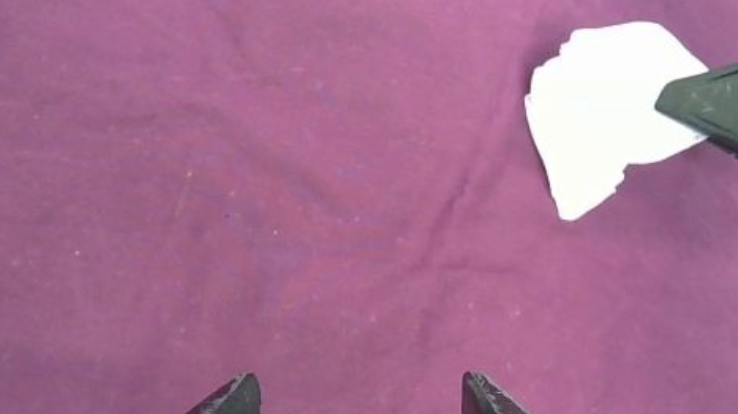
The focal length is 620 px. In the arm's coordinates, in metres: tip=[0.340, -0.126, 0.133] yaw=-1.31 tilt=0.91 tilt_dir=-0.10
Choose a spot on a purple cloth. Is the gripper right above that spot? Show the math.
Purple cloth: at (204, 141)
Where the gripper would land: (254, 337)
Offset right in the image ≈ -0.020 m
Offset up in the image ≈ 0.079 m
Image right, in the arm's axes = (cos(yaw), sin(yaw)) = (cos(-1.31), sin(-1.31)) = (0.258, -0.966)
Image up, in the arm's axes = (-sin(yaw), cos(yaw)) = (0.966, 0.258)
Move = offset right × image right + offset up × image up = -0.020 × (0.258, -0.966) + 0.079 × (0.966, 0.258) = (0.071, 0.040) m
New position = tip + move = (0.340, -0.126) + (0.071, 0.040) = (0.411, -0.086) m
Length of the move = √(0.071² + 0.040²) = 0.081 m
Lined up (within 0.02 m)? 0.081 ≥ 0.02, so no
